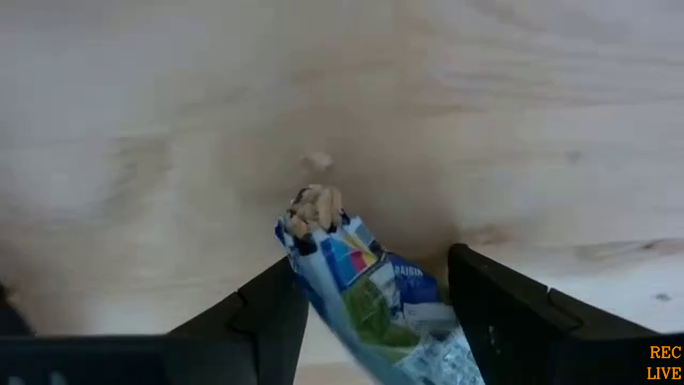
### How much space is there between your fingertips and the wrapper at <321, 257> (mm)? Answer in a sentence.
That's about 33 millimeters.

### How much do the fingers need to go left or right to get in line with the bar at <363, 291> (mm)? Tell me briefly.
5 millimeters to the left, roughly.

